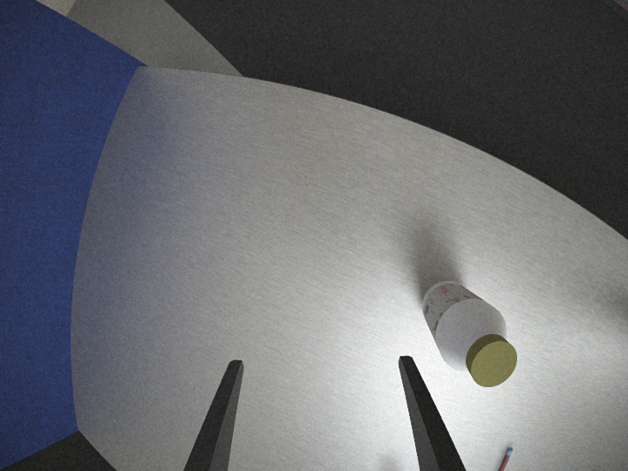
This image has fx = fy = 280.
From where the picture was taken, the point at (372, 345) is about 29.2 cm away.
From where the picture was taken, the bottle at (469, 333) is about 15.3 cm away.
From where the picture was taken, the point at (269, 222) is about 32.2 cm away.
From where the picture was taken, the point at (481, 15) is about 21.2 cm away.
